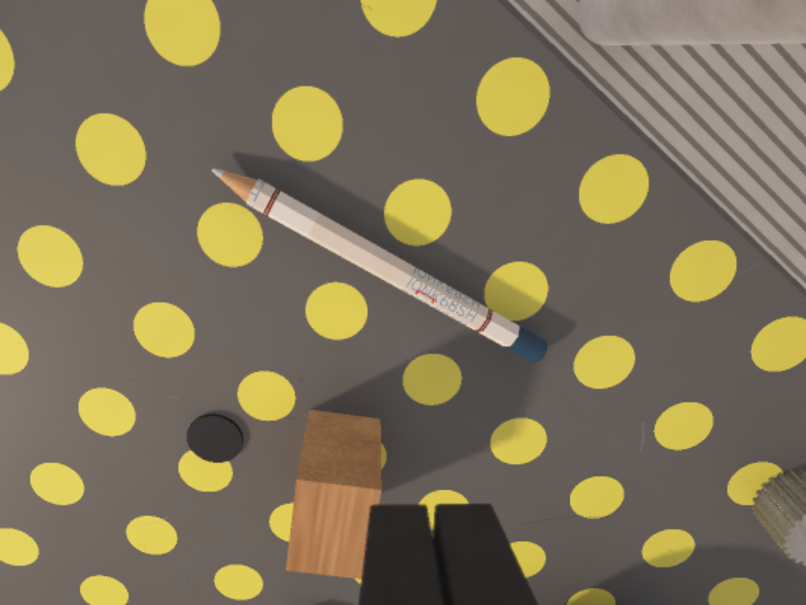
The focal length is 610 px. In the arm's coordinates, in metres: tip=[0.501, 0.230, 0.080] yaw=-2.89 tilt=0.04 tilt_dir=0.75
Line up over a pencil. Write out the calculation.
Pencil: pixel (384, 265)
Spot straight below the gripper: (399, 284)
Gap right in the image ≈ -0.005 m
Gap up in the image ≈ 0.005 m
Image right, in the arm's axes = (cos(yaw), sin(yaw)) = (cos(-2.89), sin(-2.89)) = (-0.969, -0.249)
Image up, in the arm's axes = (-sin(yaw), cos(yaw)) = (0.249, -0.969)
Move = gap right × image right + gap up × image up = -0.005 × (-0.969, -0.249) + 0.005 × (0.249, -0.969) = (0.006, -0.004) m
New position = tip + move = (0.501, 0.230) + (0.006, -0.004) = (0.507, 0.226) m
Distance to move = √(0.006² + (-0.004)²) = 0.007 m
Already lined up (within 0.02 m)? 0.007 < 0.02, so yes
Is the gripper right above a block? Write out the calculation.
Block: pixel (334, 493)
Spot straight below the gripper: (399, 284)
Gap right in the image ≈ -0.019 m
Gap up in the image ≈ -0.055 m
Image right, in the arm's axes = (cos(yaw), sin(yaw)) = (cos(-2.89), sin(-2.89)) = (-0.969, -0.249)
Image up, in the arm's axes = (-sin(yaw), cos(yaw)) = (0.249, -0.969)
Move = gap right × image right + gap up × image up = -0.019 × (-0.969, -0.249) + (-0.055) × (0.249, -0.969) = (0.005, 0.058) m
New position = tip + move = (0.501, 0.230) + (0.005, 0.058) = (0.506, 0.288) m
Distance to move = √(0.005² + 0.058²) = 0.058 m
Lined up (within 0.02 m)? 0.058 ≥ 0.02, so no
